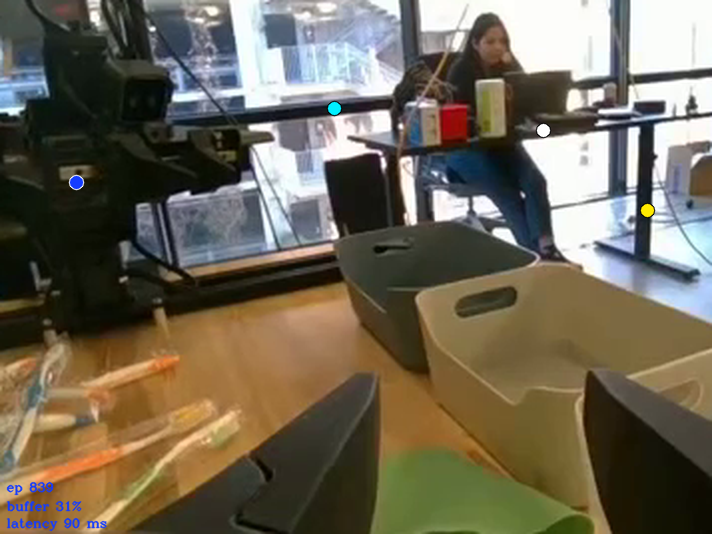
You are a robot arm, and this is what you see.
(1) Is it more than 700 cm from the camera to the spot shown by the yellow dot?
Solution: no
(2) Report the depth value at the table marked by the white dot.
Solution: 253 cm
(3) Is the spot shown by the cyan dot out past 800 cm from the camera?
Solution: no
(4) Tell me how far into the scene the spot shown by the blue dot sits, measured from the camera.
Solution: 55 cm
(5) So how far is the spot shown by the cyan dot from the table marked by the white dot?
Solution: 148 cm
